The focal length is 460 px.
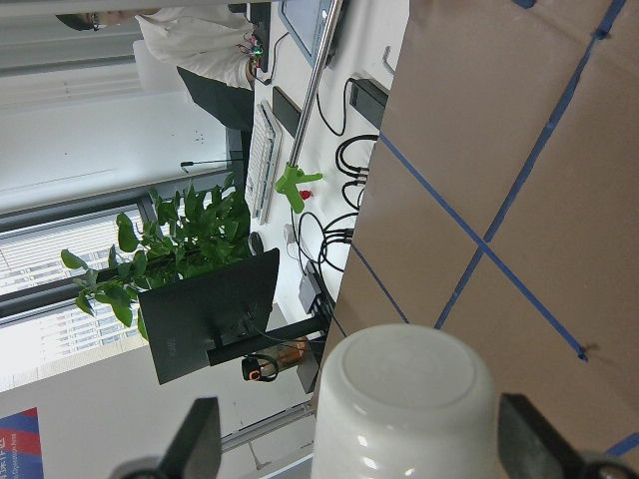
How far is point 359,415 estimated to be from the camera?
0.136 metres

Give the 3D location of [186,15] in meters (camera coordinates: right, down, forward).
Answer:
(-0.420, -0.697, 1.440)

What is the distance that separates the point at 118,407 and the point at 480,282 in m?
2.322

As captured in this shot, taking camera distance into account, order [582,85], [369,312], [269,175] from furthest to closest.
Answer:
1. [269,175]
2. [369,312]
3. [582,85]

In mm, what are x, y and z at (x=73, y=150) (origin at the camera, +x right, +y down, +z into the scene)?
(-1861, -671, 3476)

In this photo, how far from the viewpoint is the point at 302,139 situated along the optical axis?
37.16 inches

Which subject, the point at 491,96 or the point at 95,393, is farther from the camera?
the point at 95,393

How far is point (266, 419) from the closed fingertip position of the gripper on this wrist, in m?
1.249

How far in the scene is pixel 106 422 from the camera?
2311mm

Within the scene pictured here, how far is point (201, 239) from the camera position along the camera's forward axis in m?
3.004

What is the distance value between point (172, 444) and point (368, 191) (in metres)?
0.659

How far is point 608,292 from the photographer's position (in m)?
0.423

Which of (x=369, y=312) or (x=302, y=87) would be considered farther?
(x=302, y=87)

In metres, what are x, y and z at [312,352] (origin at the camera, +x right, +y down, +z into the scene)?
(-0.026, 0.311, 1.276)

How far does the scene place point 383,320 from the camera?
827mm

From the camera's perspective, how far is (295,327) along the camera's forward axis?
122.8 cm

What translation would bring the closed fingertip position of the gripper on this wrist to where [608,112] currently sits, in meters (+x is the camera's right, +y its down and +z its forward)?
(0.224, -0.162, 0.220)

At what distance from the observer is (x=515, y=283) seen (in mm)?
522

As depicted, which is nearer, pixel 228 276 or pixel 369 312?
pixel 369 312

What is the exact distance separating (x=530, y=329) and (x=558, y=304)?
0.056m

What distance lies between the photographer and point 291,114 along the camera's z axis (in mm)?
1107

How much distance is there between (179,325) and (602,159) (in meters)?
0.921

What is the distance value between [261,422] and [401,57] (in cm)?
106.6

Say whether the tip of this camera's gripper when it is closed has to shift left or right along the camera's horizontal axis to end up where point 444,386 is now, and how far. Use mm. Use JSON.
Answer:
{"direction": "right", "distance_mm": 25}

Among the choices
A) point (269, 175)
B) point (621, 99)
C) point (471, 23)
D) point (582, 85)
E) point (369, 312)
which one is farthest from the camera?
point (269, 175)

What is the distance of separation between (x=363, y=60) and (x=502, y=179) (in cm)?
40.9

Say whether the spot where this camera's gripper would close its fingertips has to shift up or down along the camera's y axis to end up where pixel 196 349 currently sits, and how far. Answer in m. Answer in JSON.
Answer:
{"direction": "down", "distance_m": 0.226}
